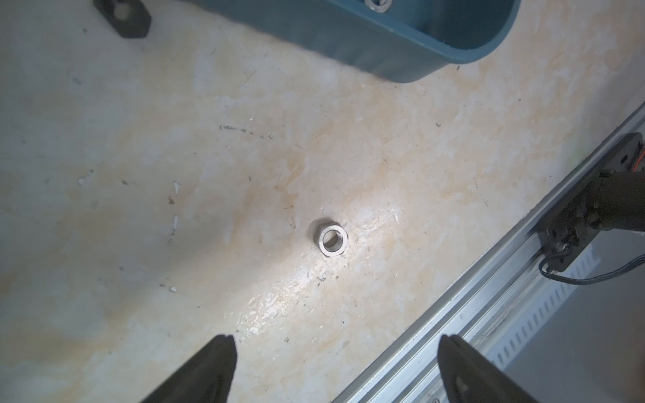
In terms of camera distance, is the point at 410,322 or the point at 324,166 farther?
the point at 410,322

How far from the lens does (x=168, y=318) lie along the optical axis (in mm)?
152

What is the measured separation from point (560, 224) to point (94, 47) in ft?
1.400

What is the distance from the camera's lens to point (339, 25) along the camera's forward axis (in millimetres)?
122

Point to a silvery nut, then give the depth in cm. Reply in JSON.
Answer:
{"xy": [332, 238], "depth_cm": 17.8}

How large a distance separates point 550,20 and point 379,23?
9.95 inches

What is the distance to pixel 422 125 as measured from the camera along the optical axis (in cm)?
19.8

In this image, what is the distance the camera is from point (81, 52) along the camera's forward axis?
4.88 inches

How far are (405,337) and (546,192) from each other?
8.94 inches

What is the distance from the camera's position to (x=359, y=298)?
19.7 centimetres

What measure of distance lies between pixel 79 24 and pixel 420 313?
0.309 metres

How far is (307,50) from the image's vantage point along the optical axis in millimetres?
160

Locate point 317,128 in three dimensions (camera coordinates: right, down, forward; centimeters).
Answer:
(-0.9, -5.8, 16.9)

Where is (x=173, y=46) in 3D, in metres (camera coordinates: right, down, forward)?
(-0.094, -0.094, 0.136)

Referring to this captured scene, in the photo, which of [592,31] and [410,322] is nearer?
[410,322]

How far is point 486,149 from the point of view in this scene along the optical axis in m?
0.225

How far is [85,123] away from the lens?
0.418 feet

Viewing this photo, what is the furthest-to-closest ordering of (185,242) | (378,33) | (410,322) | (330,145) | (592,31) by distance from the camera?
(592,31) → (410,322) → (330,145) → (185,242) → (378,33)
